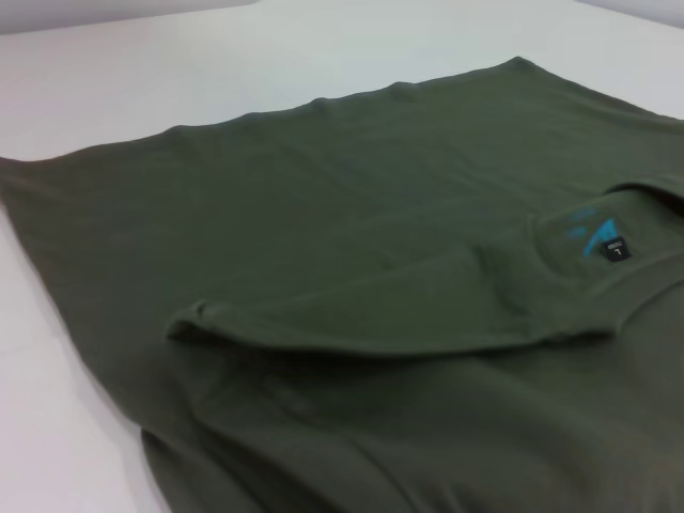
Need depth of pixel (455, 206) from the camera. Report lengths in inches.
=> 16.9
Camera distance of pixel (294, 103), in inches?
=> 23.1
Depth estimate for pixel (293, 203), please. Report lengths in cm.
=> 42.8
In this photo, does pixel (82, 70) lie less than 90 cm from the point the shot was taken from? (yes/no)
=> Yes
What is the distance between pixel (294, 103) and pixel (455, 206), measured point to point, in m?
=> 0.222
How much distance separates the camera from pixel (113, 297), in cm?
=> 33.9
